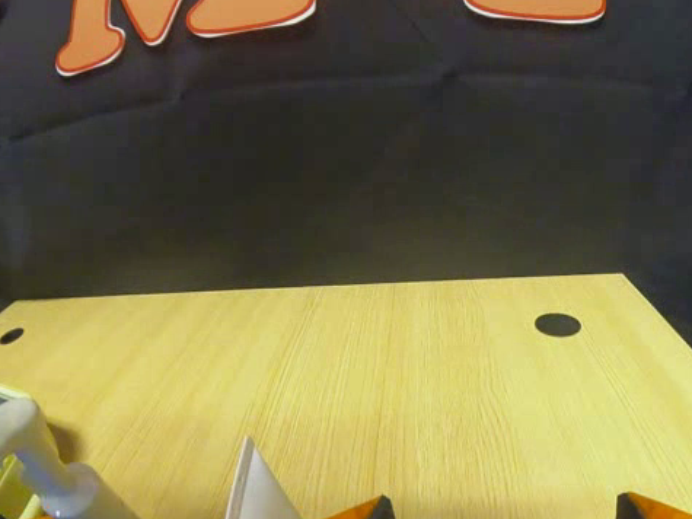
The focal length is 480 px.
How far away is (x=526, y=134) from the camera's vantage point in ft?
1.635

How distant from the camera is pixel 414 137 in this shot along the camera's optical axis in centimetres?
51.8

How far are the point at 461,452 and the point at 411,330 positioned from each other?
207 mm

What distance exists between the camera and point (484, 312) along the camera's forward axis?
20.92 inches

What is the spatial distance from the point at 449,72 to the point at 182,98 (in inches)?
12.25

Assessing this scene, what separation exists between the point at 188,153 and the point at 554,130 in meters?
0.442

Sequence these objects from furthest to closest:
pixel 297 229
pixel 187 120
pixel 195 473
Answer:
pixel 297 229, pixel 187 120, pixel 195 473

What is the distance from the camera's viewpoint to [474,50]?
45.2 centimetres

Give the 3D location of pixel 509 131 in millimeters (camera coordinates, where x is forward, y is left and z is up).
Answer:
(499, -179, 171)

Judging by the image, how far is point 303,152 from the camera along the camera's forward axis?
0.540 metres

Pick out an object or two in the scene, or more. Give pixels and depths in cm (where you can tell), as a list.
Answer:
- tube (258,499)
- pump bottle (75,493)
- wooden table (461,406): 38.1 cm

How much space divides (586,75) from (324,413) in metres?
0.493

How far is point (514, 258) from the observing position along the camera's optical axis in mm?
593

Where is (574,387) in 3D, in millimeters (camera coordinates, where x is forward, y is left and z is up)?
(374, -205, -133)

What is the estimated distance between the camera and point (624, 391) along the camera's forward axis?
1.156 ft

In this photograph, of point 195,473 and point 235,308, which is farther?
point 235,308

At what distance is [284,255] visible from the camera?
62.5 centimetres
